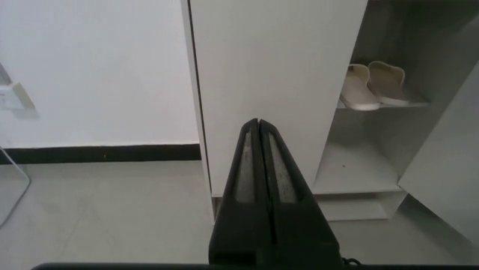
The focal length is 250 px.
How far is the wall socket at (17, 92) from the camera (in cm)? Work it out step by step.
Physical span ≈ 9.1 cm
Edges: (17, 82), (17, 109)
Apparent span = 109 - 82 = 27 px
Depth = focal length × physical span / apparent span = 250 × 9.1 / 27 = 84.3 cm
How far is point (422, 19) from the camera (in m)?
0.632
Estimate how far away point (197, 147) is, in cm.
94.9
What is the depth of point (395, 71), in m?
0.650
